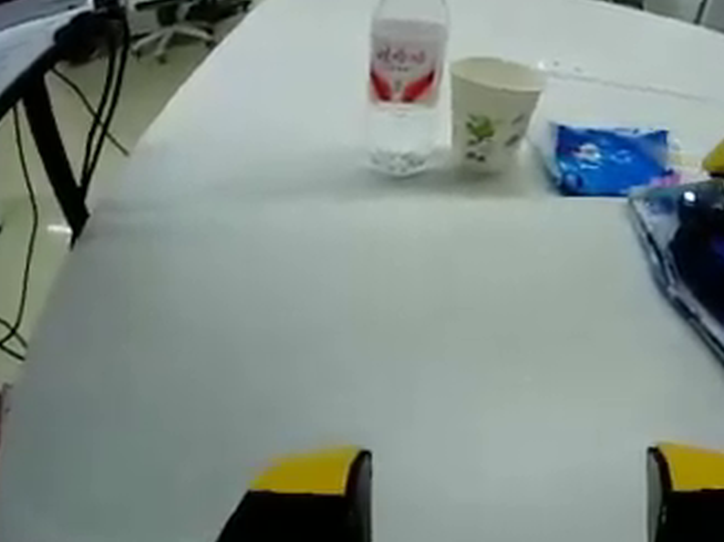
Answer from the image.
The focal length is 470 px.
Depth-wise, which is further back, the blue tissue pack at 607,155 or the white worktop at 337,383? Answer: The blue tissue pack.
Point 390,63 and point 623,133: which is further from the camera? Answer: Point 623,133.
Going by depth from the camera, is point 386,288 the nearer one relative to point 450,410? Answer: No.
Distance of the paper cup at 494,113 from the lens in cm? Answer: 31.9 cm.
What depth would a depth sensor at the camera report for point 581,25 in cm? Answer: 72.1 cm.
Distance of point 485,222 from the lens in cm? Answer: 32.5 cm.
